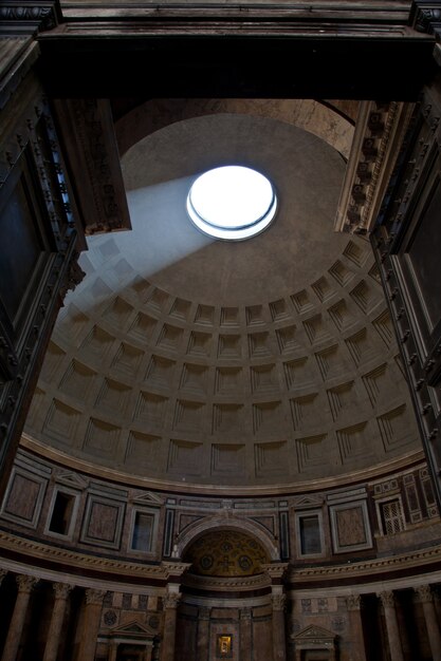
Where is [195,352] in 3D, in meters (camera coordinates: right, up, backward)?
(-1.08, -0.92, -22.00)

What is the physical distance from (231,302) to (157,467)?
736 centimetres

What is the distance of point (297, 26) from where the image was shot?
664 centimetres

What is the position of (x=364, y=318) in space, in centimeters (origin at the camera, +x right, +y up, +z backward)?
(545, 46, -1964)

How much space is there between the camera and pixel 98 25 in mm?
6703

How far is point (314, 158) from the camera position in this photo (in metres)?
17.5

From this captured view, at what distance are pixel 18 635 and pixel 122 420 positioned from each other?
8.07 m

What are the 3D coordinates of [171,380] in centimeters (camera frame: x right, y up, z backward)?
(-204, -211, -2175)

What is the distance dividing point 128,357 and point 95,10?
1554cm

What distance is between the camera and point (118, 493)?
64.1 ft

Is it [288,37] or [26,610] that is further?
[26,610]

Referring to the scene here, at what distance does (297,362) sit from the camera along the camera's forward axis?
2156cm

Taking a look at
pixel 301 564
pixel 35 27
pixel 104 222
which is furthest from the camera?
pixel 301 564

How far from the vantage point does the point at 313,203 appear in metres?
18.9

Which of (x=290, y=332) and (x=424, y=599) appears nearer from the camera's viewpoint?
(x=424, y=599)

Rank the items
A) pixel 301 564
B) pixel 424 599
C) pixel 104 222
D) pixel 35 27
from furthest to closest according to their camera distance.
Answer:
1. pixel 301 564
2. pixel 424 599
3. pixel 104 222
4. pixel 35 27

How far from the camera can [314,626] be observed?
17.1 meters

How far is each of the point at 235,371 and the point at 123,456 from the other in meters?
5.81

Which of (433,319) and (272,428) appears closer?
(433,319)

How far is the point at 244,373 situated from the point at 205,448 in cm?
352

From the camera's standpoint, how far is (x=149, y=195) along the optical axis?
19.1 meters

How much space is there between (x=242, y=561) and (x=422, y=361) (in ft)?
52.1

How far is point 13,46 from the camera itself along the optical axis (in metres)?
6.19
